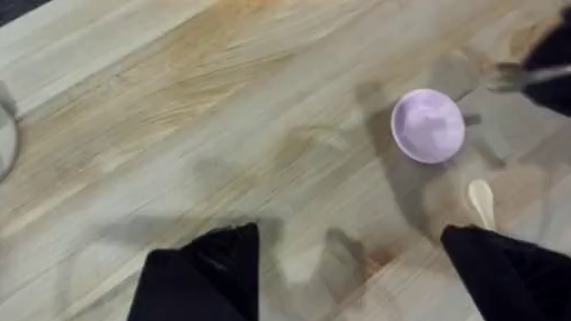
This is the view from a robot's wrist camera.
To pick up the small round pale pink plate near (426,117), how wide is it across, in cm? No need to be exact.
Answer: 10
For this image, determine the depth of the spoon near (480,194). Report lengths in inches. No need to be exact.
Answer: 20
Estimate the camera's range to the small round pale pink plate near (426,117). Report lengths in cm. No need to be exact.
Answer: 51
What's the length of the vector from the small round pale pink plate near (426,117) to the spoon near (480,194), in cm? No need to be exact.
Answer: 12
